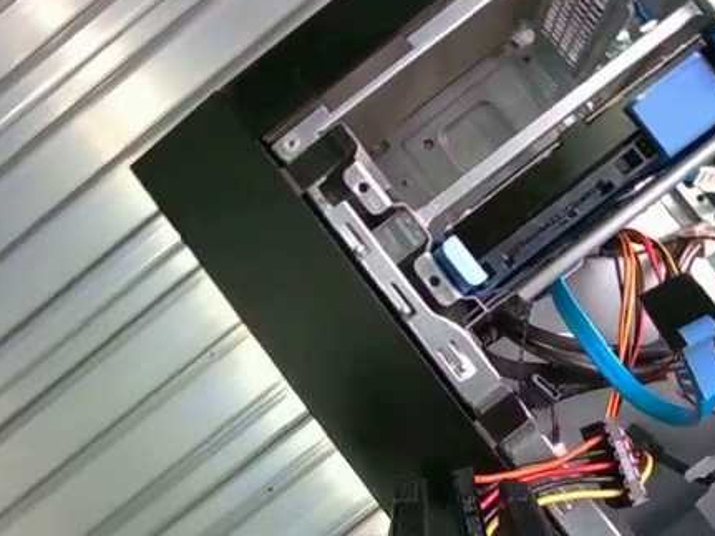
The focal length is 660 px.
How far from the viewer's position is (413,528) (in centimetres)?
12.6

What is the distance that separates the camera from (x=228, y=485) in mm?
377

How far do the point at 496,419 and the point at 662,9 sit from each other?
149 mm

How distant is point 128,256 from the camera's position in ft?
1.27

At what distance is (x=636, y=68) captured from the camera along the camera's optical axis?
196 mm

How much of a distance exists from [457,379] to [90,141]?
0.29 m

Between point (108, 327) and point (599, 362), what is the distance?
0.912 ft

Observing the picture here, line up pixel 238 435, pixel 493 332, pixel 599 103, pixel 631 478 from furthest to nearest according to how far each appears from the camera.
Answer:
1. pixel 238 435
2. pixel 493 332
3. pixel 599 103
4. pixel 631 478

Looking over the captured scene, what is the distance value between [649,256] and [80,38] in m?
0.34

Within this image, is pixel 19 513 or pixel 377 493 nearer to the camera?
pixel 377 493

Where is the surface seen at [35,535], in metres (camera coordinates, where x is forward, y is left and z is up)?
(0.393, 0.183, -0.152)

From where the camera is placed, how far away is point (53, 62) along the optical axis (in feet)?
1.29

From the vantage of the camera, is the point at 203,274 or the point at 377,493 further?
the point at 203,274

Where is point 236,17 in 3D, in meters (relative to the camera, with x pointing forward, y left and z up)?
(0.377, 0.068, 0.143)

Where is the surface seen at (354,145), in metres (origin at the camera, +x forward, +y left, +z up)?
(0.199, 0.001, 0.037)

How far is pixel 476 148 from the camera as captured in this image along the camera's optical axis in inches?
13.82

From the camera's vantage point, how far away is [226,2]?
37.8 centimetres

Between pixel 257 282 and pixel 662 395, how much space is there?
0.798ft

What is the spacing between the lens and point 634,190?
0.20 meters

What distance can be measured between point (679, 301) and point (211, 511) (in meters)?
0.31

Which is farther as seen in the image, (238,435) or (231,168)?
(238,435)

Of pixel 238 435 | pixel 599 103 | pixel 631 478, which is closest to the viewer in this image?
pixel 631 478

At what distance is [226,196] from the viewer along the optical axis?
0.636ft
